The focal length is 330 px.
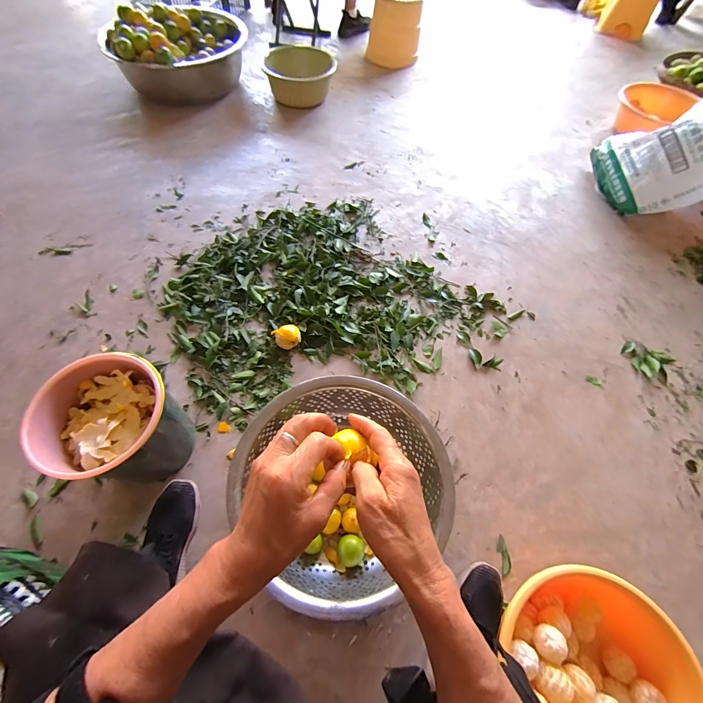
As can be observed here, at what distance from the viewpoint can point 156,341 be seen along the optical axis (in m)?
0.89

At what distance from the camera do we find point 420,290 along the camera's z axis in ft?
3.37

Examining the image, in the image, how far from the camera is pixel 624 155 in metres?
1.20

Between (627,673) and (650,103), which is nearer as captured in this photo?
(627,673)

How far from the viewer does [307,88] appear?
152.1 centimetres

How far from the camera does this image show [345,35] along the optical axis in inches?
74.62

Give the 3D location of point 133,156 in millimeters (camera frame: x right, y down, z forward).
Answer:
(-833, -741, 1260)

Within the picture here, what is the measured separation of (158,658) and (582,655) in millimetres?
766

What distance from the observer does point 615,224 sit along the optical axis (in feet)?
3.90

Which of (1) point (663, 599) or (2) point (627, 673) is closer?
(2) point (627, 673)

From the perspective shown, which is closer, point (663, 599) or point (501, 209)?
point (663, 599)

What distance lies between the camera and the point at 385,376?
34.61 inches

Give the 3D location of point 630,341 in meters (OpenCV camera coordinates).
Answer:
(0.790, -0.025, 0.969)

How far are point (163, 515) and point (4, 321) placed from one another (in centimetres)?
76.0

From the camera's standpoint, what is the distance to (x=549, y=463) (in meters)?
0.80

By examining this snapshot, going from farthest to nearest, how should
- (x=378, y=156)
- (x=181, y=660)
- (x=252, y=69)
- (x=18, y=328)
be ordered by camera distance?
(x=252, y=69)
(x=378, y=156)
(x=18, y=328)
(x=181, y=660)

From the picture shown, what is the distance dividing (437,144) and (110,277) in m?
1.32

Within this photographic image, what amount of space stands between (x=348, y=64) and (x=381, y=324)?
152.3 centimetres

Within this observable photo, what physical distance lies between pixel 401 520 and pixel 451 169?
1.43 metres

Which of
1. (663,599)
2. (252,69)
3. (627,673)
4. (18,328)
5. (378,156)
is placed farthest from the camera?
(252,69)

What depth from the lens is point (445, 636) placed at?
0.22m

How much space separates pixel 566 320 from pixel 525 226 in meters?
0.39

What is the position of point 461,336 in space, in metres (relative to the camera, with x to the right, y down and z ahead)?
(0.309, -0.040, 0.951)
